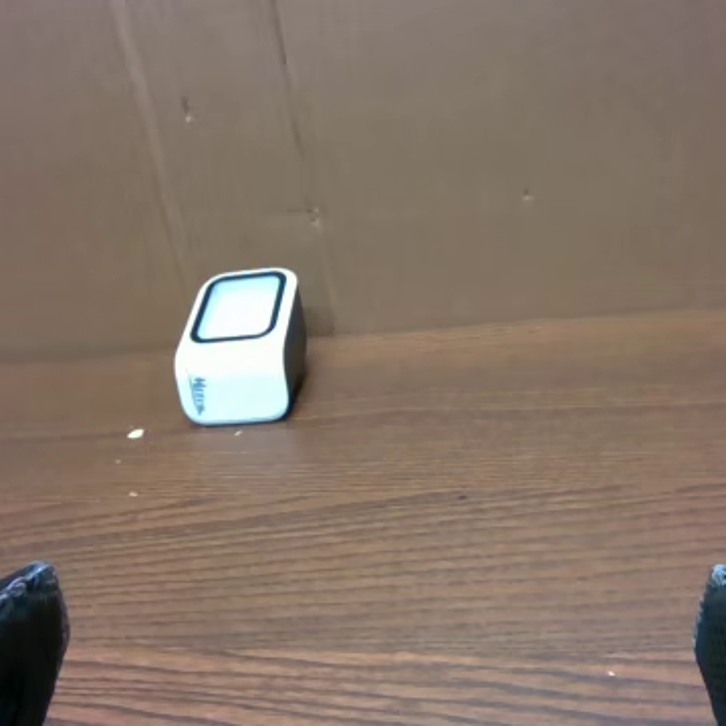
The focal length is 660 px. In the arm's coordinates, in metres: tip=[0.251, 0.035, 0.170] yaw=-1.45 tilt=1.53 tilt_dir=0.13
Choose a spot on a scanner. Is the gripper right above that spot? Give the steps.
Scanner: pixel (238, 349)
Spot straight below the gripper: below the image
Offset right in the image ≈ -0.131 m
Offset up in the image ≈ 0.382 m
Image right, in the arm's axes = (cos(yaw), sin(yaw)) = (cos(-1.45), sin(-1.45)) = (0.121, -0.993)
Image up, in the arm's axes = (-sin(yaw), cos(yaw)) = (0.993, 0.121)
Move = offset right * image right + offset up * image up = -0.131 * (0.121, -0.993) + 0.382 * (0.993, 0.121) = (0.363, 0.176) m
Goal = tip + move = (0.251, 0.035) + (0.363, 0.176) = (0.614, 0.211) m
Length of the move = sqrt(0.363^2 + 0.176^2) = 0.403 m
Lined up (within 0.02 m)? 0.403 >= 0.02, so no
